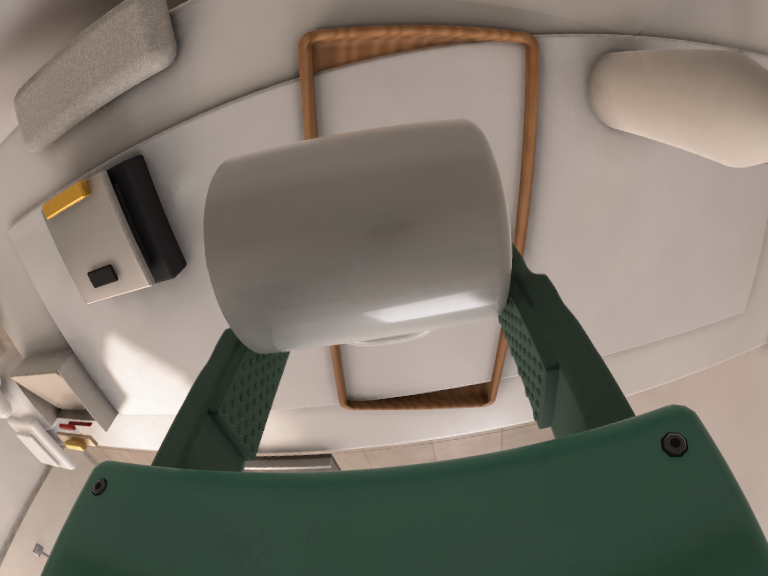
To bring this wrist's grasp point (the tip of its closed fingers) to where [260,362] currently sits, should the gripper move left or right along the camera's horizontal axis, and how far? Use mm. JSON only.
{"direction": "left", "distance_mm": 39}

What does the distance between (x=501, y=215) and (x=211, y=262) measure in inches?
2.77

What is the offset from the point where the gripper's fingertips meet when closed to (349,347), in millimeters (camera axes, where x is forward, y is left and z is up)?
(228, 36, -65)

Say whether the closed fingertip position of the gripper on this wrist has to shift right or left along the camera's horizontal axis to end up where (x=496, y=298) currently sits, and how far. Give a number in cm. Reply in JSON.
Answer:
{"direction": "right", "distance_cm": 2.8}

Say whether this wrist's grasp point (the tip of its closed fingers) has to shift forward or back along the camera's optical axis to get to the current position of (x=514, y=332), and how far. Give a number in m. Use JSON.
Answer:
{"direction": "back", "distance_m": 0.050}

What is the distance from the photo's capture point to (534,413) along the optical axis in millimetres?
83

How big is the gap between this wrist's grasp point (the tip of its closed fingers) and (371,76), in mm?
183

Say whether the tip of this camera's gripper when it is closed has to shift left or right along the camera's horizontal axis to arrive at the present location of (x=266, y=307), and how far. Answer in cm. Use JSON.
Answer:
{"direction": "left", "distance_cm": 3.0}

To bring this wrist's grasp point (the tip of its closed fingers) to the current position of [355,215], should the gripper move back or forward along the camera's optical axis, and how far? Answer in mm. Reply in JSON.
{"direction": "back", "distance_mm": 64}

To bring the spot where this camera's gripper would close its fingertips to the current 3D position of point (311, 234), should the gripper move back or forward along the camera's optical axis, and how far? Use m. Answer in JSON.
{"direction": "back", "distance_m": 0.063}

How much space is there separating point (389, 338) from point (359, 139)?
92 millimetres

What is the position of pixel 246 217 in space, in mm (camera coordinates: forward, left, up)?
(84, 33, 17)

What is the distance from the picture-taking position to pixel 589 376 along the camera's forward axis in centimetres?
6.5

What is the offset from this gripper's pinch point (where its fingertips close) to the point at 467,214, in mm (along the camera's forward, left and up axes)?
(-66, -18, 12)

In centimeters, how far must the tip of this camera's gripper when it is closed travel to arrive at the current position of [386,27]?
19.4

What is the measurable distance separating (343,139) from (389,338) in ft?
0.303

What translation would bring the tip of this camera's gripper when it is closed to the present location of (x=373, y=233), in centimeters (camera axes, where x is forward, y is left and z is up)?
(-6.4, 0.3, 0.8)

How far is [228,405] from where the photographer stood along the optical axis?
0.087m

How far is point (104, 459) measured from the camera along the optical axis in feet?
7.167

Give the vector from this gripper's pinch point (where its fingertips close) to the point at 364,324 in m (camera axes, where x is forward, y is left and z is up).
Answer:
(-0.051, 0.006, -0.014)
